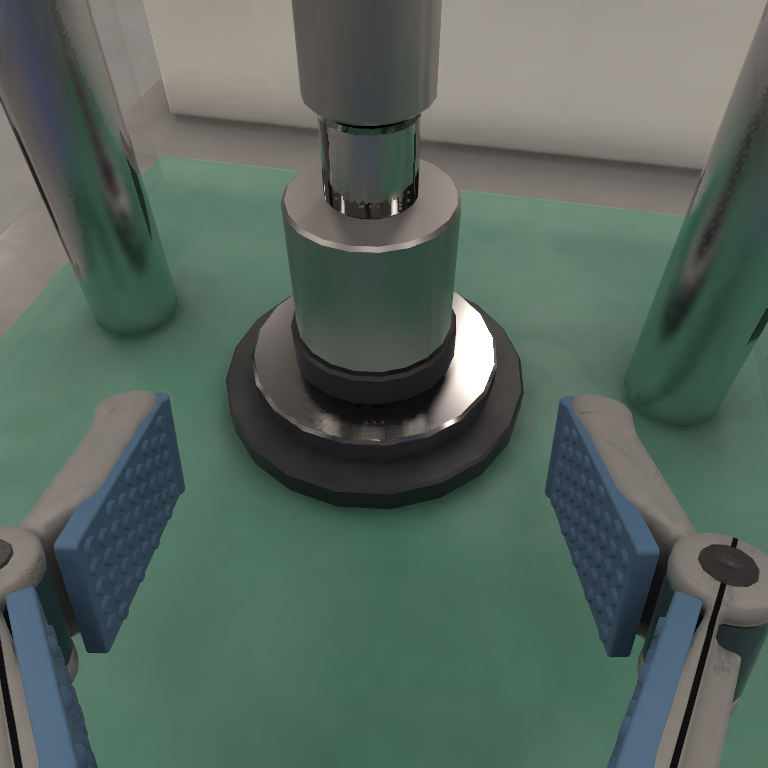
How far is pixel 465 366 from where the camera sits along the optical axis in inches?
8.37

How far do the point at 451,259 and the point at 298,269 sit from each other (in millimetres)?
41

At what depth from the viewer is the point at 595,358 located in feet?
0.796

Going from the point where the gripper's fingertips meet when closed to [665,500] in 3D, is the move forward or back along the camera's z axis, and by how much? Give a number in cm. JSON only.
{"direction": "back", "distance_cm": 2.8}

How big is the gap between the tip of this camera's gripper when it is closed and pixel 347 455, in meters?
0.063

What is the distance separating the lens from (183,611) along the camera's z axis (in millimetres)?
180

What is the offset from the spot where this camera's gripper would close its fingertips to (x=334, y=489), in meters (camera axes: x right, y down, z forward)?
(-0.010, 0.015, 0.059)

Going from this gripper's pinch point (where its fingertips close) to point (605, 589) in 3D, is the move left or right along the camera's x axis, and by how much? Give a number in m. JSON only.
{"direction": "right", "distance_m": 0.040}

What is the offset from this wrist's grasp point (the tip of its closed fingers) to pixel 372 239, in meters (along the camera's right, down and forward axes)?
(0.001, -0.051, 0.029)

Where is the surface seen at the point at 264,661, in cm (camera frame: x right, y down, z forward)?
(-3.0, 7.1, 17.1)

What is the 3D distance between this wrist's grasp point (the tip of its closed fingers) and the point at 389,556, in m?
0.064

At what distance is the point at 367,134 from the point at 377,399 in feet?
0.253

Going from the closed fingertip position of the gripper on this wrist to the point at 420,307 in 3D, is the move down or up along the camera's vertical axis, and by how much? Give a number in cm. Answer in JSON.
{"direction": "up", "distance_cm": 3.6}

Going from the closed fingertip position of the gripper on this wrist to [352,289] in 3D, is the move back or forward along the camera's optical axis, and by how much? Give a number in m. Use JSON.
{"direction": "forward", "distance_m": 0.036}

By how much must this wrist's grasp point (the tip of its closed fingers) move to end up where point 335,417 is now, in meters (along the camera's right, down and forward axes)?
(-0.010, -0.006, 0.063)

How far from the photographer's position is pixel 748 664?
0.094m

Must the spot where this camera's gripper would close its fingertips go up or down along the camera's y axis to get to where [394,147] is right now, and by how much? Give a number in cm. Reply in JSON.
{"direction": "up", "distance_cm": 7.1}

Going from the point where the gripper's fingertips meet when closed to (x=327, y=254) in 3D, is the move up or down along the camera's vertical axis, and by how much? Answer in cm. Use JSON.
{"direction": "up", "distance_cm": 4.8}

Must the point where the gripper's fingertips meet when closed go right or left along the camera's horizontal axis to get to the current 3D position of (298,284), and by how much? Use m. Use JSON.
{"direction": "left", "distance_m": 0.019}
